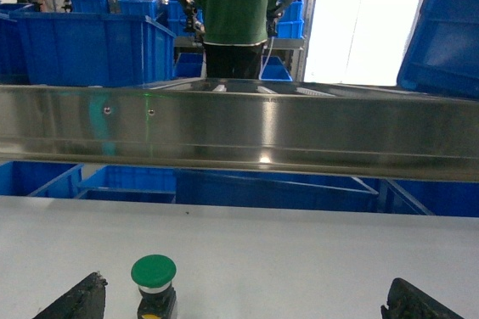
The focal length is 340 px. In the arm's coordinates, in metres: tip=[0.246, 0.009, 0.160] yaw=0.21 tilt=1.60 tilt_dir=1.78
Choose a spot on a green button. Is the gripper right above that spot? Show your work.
Green button: at (153, 290)
Spot straight below the gripper: below the picture
Gap right in the picture ~ -0.060 m
Gap up in the picture ~ 0.133 m
Picture right, in the arm's axes = (cos(yaw), sin(yaw)) = (cos(0.21), sin(0.21)) = (0.978, 0.208)
Picture up, in the arm's axes = (-sin(yaw), cos(yaw)) = (-0.208, 0.978)
Move = gap right * picture right + gap up * picture up = -0.060 * (0.978, 0.208) + 0.133 * (-0.208, 0.978) = (-0.086, 0.118) m
Goal = tip + move = (0.246, 0.009) + (-0.086, 0.118) = (0.160, 0.127) m
Length of the move = sqrt((-0.086)**2 + 0.118**2) = 0.146 m
Lined up (within 0.02 m)? 0.146 >= 0.02, so no
